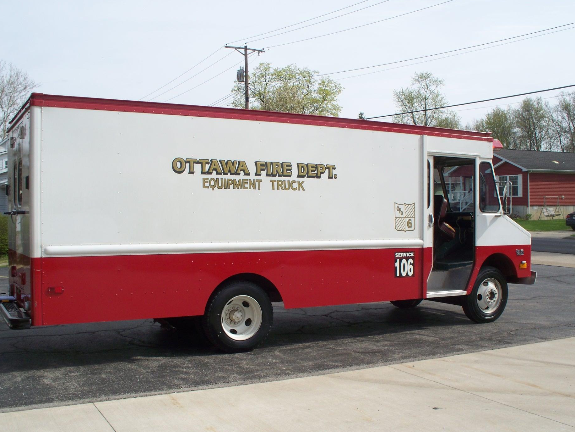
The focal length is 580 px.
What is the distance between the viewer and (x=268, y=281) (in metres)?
7.10

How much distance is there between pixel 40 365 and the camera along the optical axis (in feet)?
21.1

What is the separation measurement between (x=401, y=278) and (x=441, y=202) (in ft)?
5.83

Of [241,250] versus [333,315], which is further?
[333,315]

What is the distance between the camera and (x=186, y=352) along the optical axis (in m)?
7.08

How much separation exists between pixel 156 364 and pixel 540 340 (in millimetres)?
5210

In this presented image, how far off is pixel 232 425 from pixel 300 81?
157 ft

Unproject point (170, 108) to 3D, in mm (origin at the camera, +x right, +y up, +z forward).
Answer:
(-1321, 1209, 6499)

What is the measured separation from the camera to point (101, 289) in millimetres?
6113

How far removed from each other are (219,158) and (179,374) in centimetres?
248

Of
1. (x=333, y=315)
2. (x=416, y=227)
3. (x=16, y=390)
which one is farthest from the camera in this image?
(x=333, y=315)

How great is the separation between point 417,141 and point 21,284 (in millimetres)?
5491

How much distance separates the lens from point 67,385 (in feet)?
18.6

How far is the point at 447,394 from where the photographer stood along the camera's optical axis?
557 centimetres

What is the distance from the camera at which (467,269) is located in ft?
29.2

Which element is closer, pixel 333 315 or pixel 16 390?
pixel 16 390

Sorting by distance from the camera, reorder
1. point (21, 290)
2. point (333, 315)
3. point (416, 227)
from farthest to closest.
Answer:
point (333, 315) → point (416, 227) → point (21, 290)

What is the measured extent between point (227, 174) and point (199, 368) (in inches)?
88.4

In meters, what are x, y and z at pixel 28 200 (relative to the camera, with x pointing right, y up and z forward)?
(-2.74, 0.16, 6.03)

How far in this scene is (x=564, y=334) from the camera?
844 centimetres

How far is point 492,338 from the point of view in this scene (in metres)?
8.13

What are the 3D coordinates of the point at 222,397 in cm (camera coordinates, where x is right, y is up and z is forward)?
(-61, -169, 534)
